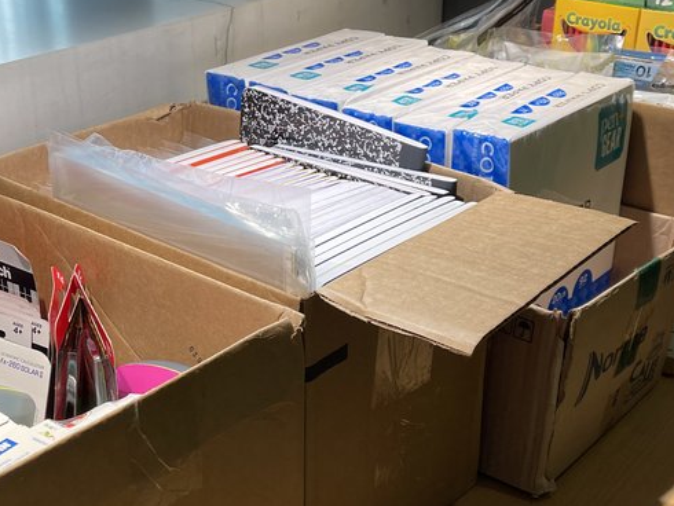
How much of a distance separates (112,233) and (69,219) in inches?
1.9

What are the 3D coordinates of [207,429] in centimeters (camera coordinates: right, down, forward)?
(-8, 11, 64)

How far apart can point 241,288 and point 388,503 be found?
26cm

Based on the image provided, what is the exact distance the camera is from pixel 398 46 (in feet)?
4.00

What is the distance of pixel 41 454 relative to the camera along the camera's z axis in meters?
0.53

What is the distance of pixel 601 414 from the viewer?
106 cm

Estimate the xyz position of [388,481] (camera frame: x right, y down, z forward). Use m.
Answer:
(0.04, 0.19, 0.88)

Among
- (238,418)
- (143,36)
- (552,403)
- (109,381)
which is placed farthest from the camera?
(143,36)

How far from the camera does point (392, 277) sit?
0.75 metres

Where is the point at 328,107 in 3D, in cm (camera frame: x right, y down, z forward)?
(-1, -14, 102)

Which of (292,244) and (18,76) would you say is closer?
(292,244)

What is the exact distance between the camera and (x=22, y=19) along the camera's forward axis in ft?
3.79

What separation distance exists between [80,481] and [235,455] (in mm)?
132

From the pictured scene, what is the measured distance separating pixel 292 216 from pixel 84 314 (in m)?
0.17

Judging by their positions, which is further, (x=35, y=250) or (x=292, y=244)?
(x=35, y=250)

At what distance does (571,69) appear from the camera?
47.3 inches

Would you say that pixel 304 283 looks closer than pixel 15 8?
Yes

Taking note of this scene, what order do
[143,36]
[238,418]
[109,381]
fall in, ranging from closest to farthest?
[238,418] → [109,381] → [143,36]

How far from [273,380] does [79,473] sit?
162 mm

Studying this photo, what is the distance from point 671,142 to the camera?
1.14 m

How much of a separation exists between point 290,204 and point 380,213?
0.08 meters

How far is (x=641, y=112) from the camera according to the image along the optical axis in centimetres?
116

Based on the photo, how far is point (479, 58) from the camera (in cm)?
118
